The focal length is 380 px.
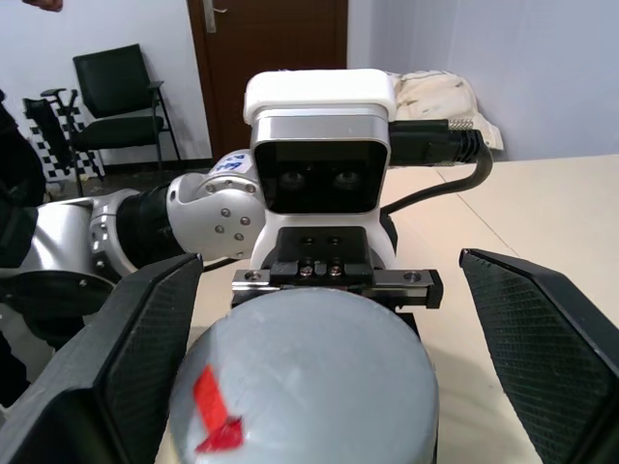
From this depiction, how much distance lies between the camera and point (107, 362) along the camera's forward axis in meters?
0.057

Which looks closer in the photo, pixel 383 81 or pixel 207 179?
pixel 383 81

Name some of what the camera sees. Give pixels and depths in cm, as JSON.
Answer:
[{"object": "ribbed grey lid", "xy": [301, 378], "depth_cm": 6.7}]

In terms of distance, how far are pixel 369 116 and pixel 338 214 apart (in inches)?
1.71

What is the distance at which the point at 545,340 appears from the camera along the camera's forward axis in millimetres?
68

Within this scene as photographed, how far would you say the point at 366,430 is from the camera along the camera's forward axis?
2.45 inches

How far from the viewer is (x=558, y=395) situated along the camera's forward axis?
0.212ft

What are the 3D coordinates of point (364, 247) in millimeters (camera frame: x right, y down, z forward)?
(22, 6, 141)

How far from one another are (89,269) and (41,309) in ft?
0.140

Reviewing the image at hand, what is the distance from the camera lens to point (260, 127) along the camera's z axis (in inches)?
4.57

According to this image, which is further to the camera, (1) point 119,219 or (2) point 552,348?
(1) point 119,219

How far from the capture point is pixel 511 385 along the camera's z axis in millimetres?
78

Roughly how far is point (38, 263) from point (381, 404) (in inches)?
9.19

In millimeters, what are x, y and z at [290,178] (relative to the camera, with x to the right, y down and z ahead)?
(-4, -18, 130)

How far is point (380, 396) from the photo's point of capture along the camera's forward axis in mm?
67

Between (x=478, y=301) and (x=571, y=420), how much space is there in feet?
0.114

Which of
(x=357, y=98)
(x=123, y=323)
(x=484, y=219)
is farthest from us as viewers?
(x=484, y=219)

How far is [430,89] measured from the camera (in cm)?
106.3
